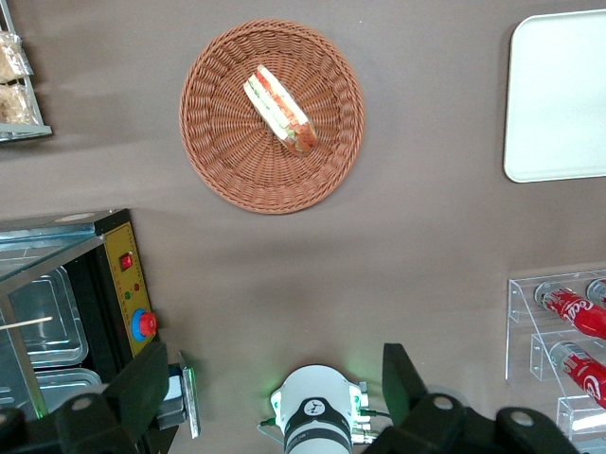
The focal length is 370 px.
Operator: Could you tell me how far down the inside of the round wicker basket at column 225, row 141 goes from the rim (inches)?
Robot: 1.7
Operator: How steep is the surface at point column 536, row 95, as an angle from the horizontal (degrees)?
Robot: 0
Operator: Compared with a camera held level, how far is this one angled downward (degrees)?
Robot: 76
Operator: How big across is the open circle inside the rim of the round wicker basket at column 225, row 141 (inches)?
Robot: 10.8
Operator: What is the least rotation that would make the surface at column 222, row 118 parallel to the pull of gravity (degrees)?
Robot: 88
